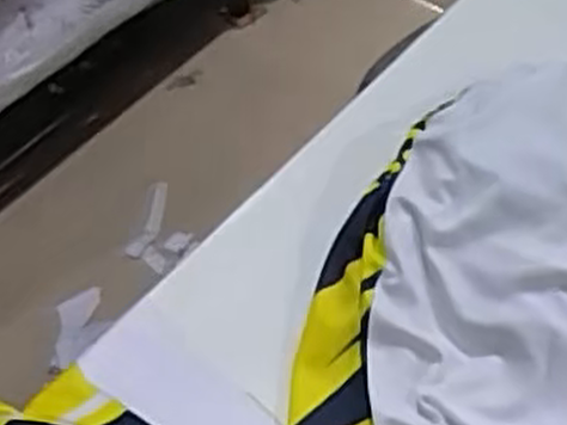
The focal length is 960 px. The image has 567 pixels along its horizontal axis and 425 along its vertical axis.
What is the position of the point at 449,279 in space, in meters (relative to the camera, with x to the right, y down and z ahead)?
(0.111, 0.045, 0.638)

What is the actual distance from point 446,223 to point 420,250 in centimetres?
2.5

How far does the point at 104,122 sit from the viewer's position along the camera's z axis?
1956mm

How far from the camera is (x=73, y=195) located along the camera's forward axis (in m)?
1.809

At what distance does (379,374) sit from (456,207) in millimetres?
125

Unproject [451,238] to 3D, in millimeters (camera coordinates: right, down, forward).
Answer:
(114, 17, 642)

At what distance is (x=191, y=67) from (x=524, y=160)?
54.29 inches

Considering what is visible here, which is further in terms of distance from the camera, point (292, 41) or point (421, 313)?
point (292, 41)

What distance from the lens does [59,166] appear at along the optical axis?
1.884m

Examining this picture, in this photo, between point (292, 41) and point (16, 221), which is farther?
point (292, 41)

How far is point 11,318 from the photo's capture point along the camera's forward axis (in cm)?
165.0

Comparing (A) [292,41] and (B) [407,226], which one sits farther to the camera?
(A) [292,41]

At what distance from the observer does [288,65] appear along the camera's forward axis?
194.1 centimetres

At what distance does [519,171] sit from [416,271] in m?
0.098

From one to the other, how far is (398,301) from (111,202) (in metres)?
1.203

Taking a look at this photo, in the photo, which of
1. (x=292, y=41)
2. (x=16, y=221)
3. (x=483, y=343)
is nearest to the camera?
(x=483, y=343)

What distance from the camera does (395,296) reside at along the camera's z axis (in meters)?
0.637

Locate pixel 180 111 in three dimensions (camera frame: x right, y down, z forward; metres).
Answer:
(-0.210, -0.207, 1.971)

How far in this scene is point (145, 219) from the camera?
1.705 meters

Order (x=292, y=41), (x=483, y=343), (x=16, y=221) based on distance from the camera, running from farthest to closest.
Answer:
(x=292, y=41), (x=16, y=221), (x=483, y=343)

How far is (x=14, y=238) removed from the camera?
1722mm

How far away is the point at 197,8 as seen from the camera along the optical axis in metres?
1.939

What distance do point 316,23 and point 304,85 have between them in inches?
5.83
